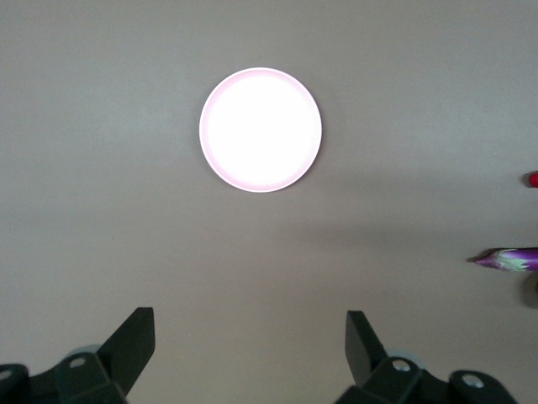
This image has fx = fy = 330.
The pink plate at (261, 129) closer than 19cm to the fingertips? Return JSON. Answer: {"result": false}
